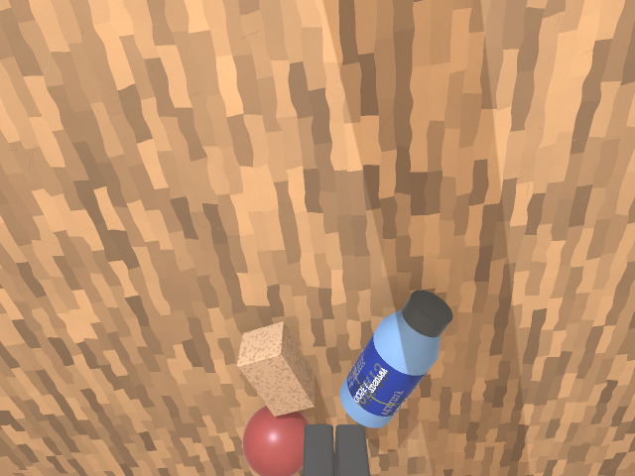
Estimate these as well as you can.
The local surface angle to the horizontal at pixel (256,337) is 90°.
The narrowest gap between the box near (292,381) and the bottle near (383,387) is 1.9cm.
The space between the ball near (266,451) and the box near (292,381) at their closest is 0.7cm.
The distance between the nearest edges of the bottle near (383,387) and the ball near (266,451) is 4.1cm.
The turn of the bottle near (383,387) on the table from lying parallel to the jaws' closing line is 70°.
